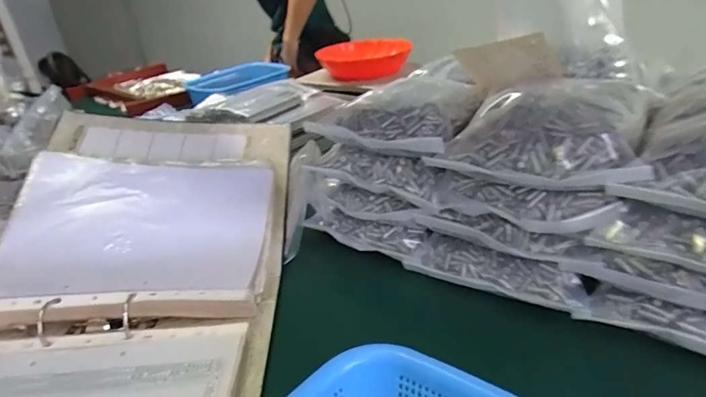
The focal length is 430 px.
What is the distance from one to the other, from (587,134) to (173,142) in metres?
0.59

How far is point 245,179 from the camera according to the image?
0.59m

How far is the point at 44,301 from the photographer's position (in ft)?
1.42

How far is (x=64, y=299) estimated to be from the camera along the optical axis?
43.2cm

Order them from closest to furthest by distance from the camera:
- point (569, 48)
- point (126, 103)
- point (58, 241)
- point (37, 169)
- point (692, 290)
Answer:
point (692, 290)
point (569, 48)
point (58, 241)
point (37, 169)
point (126, 103)

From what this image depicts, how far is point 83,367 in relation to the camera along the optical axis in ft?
1.27

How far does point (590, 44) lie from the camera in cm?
46.1

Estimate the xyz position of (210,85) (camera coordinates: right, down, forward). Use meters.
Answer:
(-0.482, -0.380, 1.441)

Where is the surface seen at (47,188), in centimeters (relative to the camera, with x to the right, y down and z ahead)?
(-40.5, -1.4, 56.6)

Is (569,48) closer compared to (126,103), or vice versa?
(569,48)

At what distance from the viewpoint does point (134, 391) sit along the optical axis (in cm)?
36.0

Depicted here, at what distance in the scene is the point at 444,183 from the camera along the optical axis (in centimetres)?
47.1

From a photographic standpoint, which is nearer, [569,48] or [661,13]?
[569,48]

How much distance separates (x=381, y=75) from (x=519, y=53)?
19.24 inches

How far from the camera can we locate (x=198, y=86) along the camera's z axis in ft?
4.69

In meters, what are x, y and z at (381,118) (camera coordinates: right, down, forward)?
(0.033, -0.091, 0.489)

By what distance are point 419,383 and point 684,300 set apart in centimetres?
22.9

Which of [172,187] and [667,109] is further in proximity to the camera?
[172,187]

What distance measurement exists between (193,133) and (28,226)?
0.26 metres

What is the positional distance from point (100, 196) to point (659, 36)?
76.7 cm

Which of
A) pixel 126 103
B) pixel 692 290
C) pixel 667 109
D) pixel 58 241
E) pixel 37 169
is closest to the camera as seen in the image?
pixel 692 290

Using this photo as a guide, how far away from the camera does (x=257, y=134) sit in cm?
69.2

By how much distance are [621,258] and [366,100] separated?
1.053 ft
